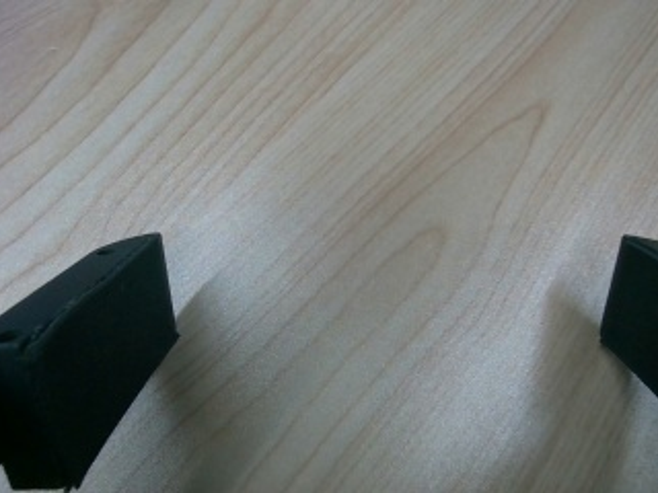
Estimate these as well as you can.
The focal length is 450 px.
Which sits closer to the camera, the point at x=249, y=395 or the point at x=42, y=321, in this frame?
The point at x=42, y=321.
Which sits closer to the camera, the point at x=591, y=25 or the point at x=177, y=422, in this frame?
The point at x=177, y=422.
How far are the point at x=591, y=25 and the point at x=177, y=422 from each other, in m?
roughly 0.155 meters
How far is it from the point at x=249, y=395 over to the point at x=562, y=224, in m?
About 0.081 meters, straight-line.
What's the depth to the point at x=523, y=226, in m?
0.104 meters from the camera.
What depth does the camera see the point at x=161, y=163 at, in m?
Depth: 0.116 meters.
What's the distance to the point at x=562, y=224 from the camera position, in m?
Estimated at 0.104 meters.
